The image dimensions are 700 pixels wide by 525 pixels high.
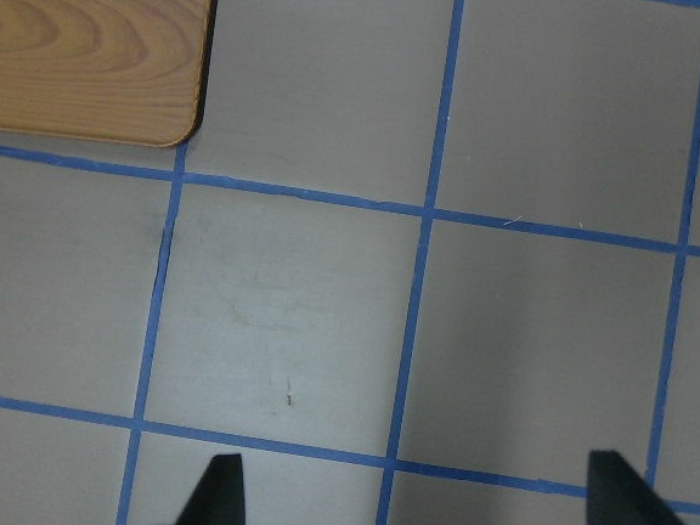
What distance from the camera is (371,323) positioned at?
53.2cm

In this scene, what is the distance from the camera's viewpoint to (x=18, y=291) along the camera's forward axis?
0.549m

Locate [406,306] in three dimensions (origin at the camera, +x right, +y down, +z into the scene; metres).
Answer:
(0.054, 0.042, 0.531)

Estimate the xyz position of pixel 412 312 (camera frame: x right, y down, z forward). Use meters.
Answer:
(0.059, 0.048, 0.530)

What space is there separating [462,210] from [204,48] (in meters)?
0.293

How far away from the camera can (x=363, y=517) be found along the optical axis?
52.7cm

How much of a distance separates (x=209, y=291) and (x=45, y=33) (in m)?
0.298

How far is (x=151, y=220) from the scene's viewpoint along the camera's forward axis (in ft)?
1.786

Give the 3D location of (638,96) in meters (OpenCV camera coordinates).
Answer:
(0.275, -0.158, 0.525)

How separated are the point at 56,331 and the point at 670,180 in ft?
1.973

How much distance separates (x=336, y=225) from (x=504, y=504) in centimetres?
30.7

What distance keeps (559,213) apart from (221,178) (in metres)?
0.323

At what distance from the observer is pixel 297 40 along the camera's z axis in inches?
21.36

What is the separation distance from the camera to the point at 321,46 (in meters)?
0.541

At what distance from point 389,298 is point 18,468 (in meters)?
0.388

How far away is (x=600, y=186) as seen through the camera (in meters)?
0.525

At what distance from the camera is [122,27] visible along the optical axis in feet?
1.801

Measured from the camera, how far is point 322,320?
534mm
